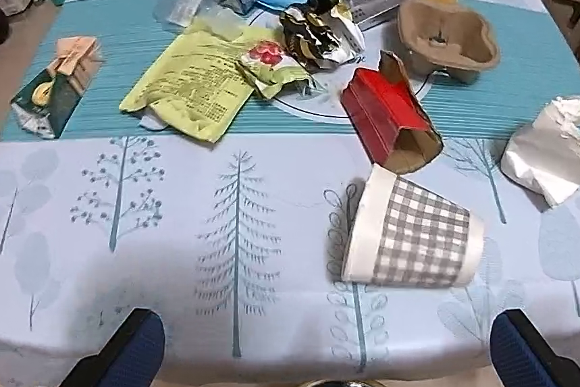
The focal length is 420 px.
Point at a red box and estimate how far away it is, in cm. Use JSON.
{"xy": [387, 119], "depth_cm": 29.8}
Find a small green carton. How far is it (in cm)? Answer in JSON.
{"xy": [57, 83], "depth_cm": 31.2}
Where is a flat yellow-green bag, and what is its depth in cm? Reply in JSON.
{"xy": [188, 83], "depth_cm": 33.4}
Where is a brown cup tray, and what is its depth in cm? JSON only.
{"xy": [446, 39], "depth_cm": 40.3}
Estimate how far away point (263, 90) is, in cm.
33.1
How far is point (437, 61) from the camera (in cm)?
34.0
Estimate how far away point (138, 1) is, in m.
0.422
